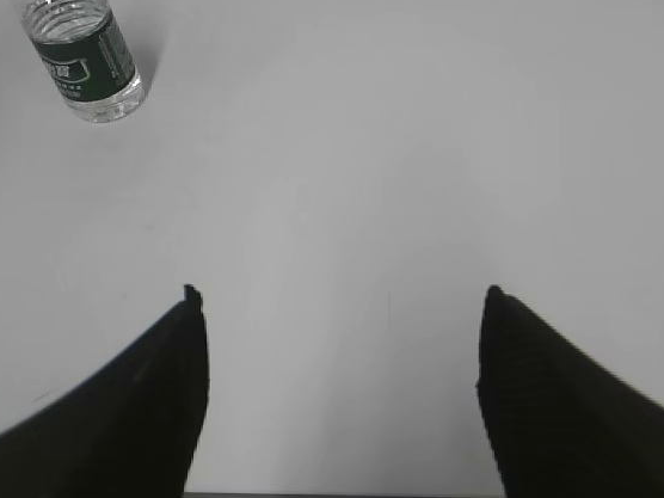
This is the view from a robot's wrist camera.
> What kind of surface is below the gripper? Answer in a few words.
A plain, smooth, light grey surface
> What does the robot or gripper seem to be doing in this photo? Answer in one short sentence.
The open, empty gripper is over a mostly bare surface, and no clear task can be made out.
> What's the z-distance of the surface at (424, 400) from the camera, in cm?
33.3
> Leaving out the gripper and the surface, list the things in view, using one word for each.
Bottle
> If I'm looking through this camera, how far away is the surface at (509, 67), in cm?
48.1
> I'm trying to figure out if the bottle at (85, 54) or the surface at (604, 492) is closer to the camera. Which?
surface at (604, 492)
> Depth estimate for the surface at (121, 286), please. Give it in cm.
37.9
